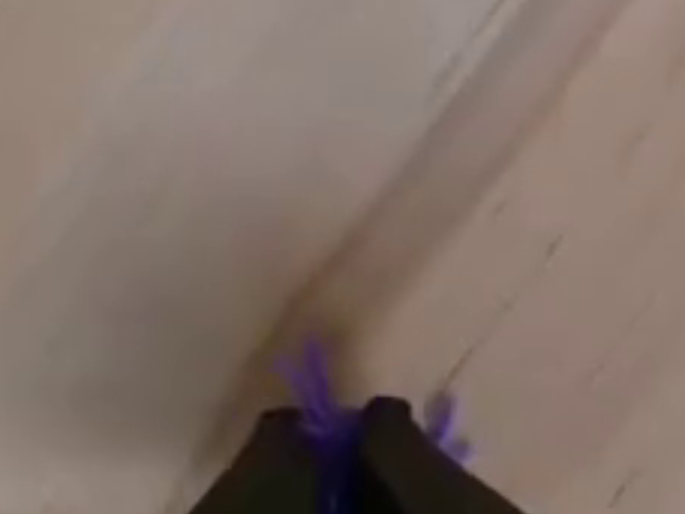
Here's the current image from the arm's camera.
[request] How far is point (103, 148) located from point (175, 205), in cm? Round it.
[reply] 1 cm.
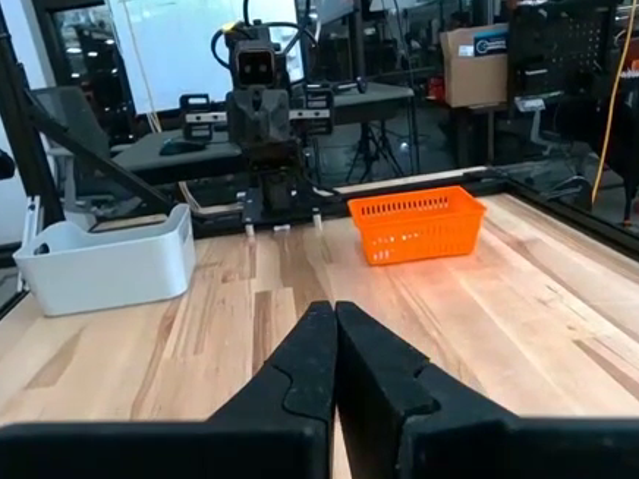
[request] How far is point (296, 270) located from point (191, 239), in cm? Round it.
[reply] 15 cm.
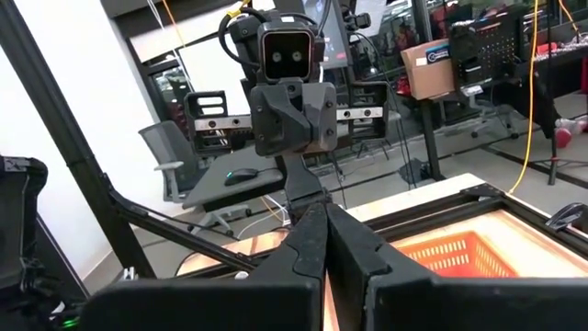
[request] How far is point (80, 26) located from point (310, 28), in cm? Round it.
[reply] 352 cm.
